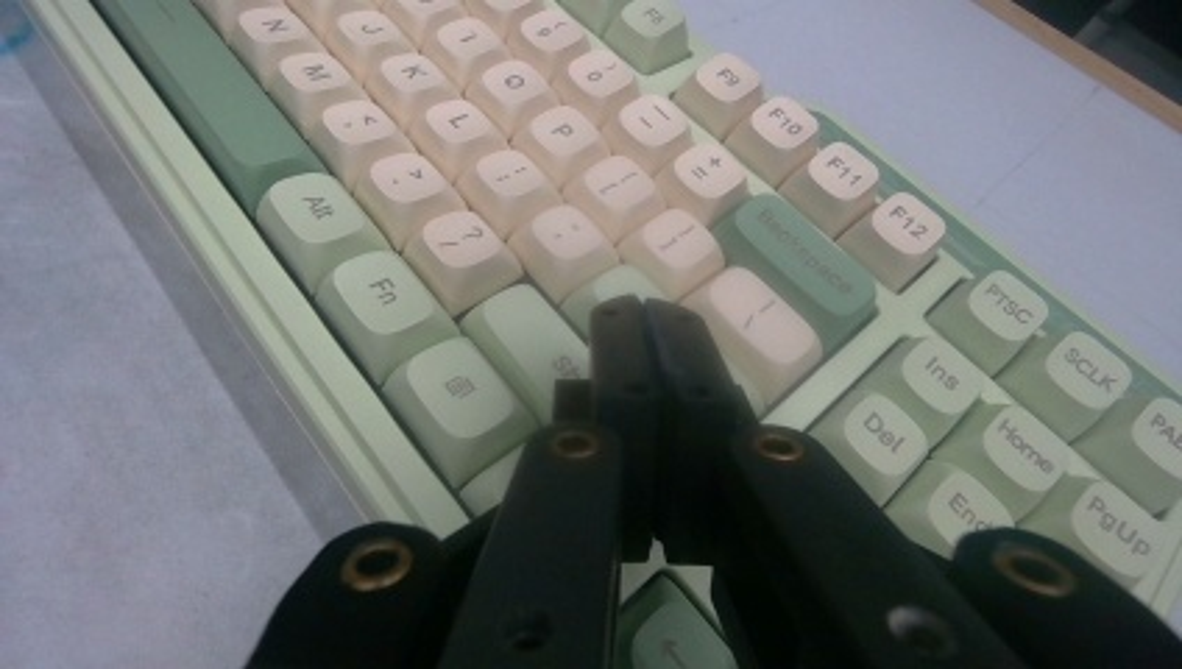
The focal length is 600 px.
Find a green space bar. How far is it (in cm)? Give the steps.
Location: (257, 149)
Edges: (174, 110), (239, 62)
Size in the image = √((239 - 174)² + (110 - 62)²) = 81 px
Actual size ≈ 1.7 cm
Depth = focal length × actual size / size in the image = 600 × 1.7 / 81 = 12.6 cm
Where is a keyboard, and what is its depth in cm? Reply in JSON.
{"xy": [436, 171], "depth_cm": 12.5}
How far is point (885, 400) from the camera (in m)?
0.11
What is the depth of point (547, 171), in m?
0.14
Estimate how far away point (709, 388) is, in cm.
7.6
